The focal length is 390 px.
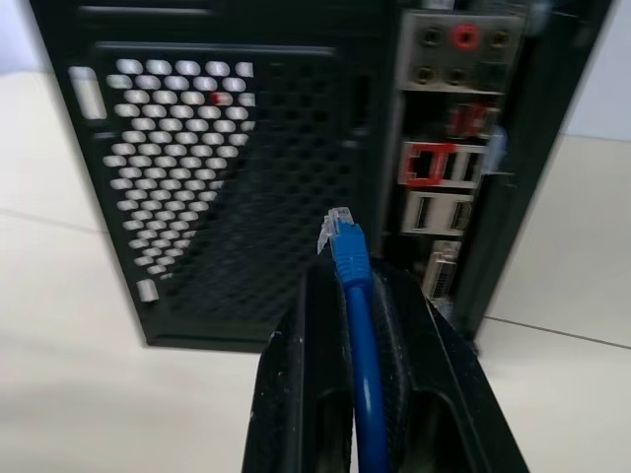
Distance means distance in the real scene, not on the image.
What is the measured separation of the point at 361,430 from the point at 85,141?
160 millimetres

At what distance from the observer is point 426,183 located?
6.66 inches

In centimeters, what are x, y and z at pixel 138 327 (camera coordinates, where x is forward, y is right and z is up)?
(25.0, -11.1, -5.8)

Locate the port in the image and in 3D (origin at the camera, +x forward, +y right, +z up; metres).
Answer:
(427,164), at (0.164, 0.049, 0.031)

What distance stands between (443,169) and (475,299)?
0.08 m

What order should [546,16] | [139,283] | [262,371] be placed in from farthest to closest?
[139,283], [546,16], [262,371]

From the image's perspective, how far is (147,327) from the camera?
22.8 cm

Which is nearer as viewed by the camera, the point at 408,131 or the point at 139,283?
the point at 408,131

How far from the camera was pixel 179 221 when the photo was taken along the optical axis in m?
0.18

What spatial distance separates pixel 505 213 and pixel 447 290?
50 mm

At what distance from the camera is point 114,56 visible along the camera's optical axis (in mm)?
143

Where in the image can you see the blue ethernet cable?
(354, 295)

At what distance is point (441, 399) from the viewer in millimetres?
56

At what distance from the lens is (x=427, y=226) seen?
182 millimetres

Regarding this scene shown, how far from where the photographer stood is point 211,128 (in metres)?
0.16

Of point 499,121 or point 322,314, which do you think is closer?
point 322,314

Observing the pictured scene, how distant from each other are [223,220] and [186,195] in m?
0.02

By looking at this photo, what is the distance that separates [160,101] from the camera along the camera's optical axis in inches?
5.97

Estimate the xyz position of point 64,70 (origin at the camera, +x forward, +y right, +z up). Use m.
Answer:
(0.145, -0.093, 0.063)
